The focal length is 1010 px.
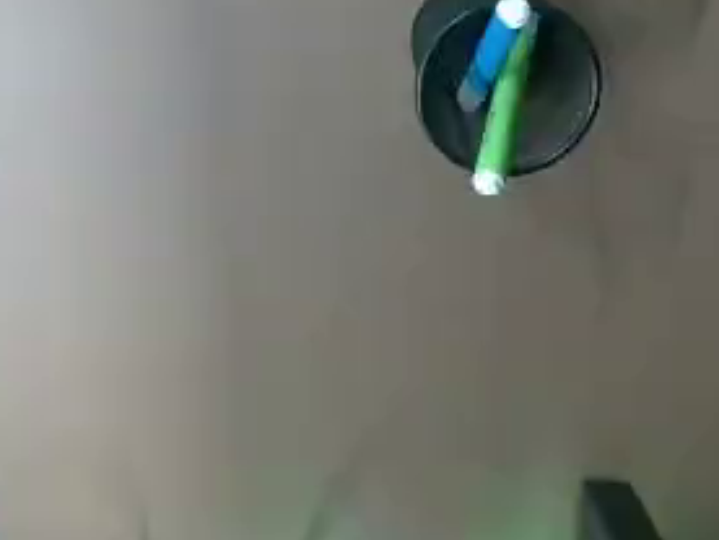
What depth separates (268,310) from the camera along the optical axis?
0.647 m

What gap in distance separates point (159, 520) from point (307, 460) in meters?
0.117

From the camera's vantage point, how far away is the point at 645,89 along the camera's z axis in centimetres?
57.5

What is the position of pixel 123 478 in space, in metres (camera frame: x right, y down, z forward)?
(-0.162, 0.141, 0.711)

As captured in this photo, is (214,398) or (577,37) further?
(214,398)

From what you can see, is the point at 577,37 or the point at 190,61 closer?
the point at 577,37

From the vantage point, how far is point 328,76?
0.574 metres

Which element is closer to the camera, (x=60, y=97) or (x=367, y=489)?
(x=60, y=97)

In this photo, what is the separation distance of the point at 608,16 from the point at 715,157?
0.110m

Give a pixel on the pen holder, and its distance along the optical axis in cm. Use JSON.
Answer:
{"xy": [556, 102], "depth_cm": 49.5}

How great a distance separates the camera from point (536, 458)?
697mm

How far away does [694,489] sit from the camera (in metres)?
0.707

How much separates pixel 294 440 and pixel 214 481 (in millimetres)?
66

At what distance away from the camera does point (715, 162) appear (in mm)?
596

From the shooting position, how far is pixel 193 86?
57.8 centimetres

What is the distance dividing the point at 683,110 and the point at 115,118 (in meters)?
0.334

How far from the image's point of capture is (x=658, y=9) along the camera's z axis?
1.814 ft

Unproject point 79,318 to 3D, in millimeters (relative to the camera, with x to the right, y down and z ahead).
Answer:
(-180, 29, 652)

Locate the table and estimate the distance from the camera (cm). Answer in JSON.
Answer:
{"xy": [159, 338], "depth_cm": 65.9}
